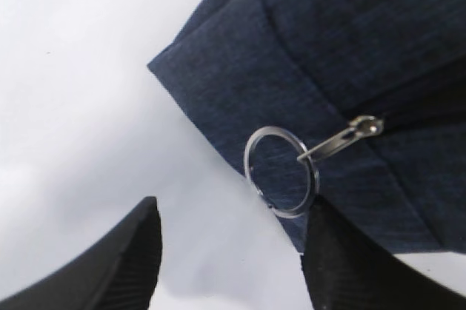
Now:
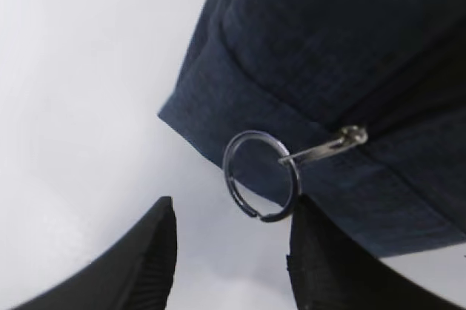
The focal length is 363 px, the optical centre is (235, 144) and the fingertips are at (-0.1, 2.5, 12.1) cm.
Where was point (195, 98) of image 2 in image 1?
[204, 53]
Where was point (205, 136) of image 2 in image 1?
[201, 96]
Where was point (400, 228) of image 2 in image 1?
[377, 227]
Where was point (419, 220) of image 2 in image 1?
[399, 223]
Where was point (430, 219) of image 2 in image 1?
[410, 223]
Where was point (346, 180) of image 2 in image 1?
[338, 170]
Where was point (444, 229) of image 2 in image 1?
[421, 236]
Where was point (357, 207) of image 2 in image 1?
[340, 199]
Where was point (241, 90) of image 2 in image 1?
[266, 54]
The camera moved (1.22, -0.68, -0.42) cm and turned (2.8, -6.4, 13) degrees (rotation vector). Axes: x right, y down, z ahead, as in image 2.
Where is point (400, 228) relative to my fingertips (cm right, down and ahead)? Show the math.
Same point in image 1: (377, 227)
Lens distortion: small
Corrected for the turn = (377, 227) rotated by (-2.8, 6.4, -13) degrees = (446, 210)
Shift in x = 446 - 400 = 46 px
Pixels from centre = 446 - 235 = 211 px
Depth = (focal length * move right - pixels from centre * move ahead) / shift = (363 * 1.22 - 211 * (-0.42)) / 46 = (442.86 - (-88.62)) / 46 = 531.48 / 46 = 11.6 cm
Right of the camera = (x - centre x) * depth / focal length = (400 - 235) * 11.6 / 363 = 5.3 cm
Down from the camera = (y - centre y) * depth / focal length = (228 - 144) * 11.6 / 363 = 2.7 cm
From the fingertips = (right, down, depth) - fingertips = (5.3, 2.7, 11.6) - (-0.1, 2.5, 12.1) = (5.4, 0.2, -0.5) cm
Between the fingers? no
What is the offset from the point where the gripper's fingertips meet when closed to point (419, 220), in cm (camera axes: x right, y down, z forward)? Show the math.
Same point in image 1: (399, 223)
Lens distortion: small
Corrected for the turn = (399, 223) rotated by (-2.8, 6.4, -13) degrees = (469, 200)
Shift in x = 469 - 419 = 50 px
Pixels from centre = 469 - 235 = 234 px
Depth = (focal length * move right - pixels from centre * move ahead) / shift = (363 * 1.22 - 234 * (-0.42)) / 50 = (442.86 - (-98.28)) / 50 = 541.14 / 50 = 10.8 cm
Right of the camera = (x - centre x) * depth / focal length = (419 - 235) * 10.8 / 363 = 5.5 cm
Down from the camera = (y - centre y) * depth / focal length = (220 - 144) * 10.8 / 363 = 2.3 cm
From the fingertips = (right, down, depth) - fingertips = (5.5, 2.3, 10.8) - (-0.1, 2.5, 12.1) = (5.6, -0.2, -1.3) cm
Between the fingers? no
